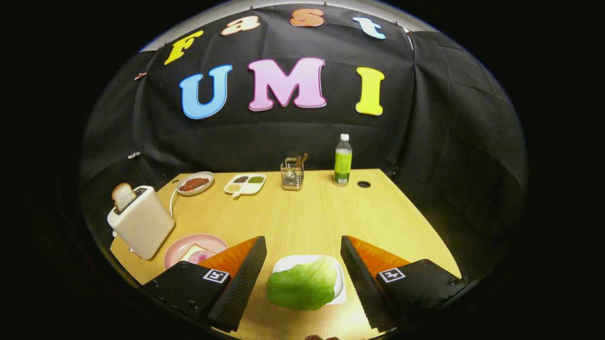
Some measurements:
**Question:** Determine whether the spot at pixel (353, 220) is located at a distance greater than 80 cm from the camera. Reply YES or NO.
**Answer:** NO

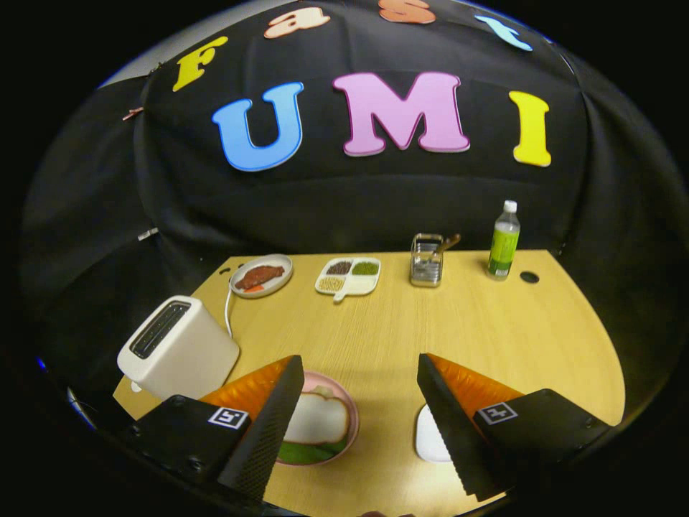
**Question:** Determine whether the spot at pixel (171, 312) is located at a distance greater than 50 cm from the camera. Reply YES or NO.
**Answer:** NO

